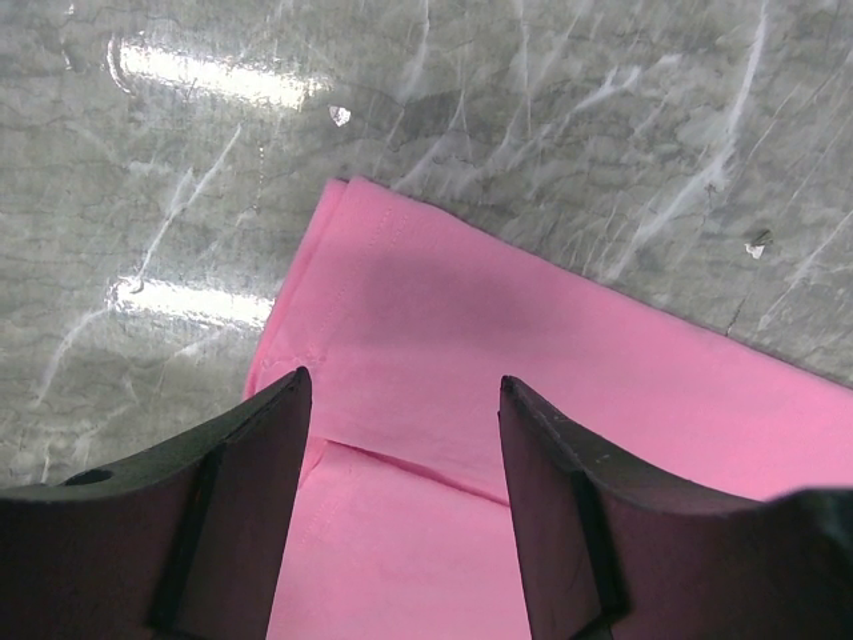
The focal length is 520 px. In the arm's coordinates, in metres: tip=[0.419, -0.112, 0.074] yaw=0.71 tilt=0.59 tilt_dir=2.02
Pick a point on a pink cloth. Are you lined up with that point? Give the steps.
Pink cloth: at (407, 310)
Where the gripper would land: (385, 323)
Error right in the image ~ 0.008 m
Error up in the image ~ 0.005 m
Image right, in the arm's axes = (cos(yaw), sin(yaw)) = (cos(0.71), sin(0.71)) = (0.758, 0.652)
Image up, in the arm's axes = (-sin(yaw), cos(yaw)) = (-0.652, 0.758)
Move = error right * image right + error up * image up = 0.008 * (0.758, 0.652) + 0.005 * (-0.652, 0.758) = (0.003, 0.009) m
Goal = tip + move = (0.419, -0.112) + (0.003, 0.009) = (0.422, -0.103) m
Distance to move = sqrt(0.003**2 + 0.009**2) = 0.009 m
Lined up (within 0.02 m)? 0.009 < 0.02, so yes
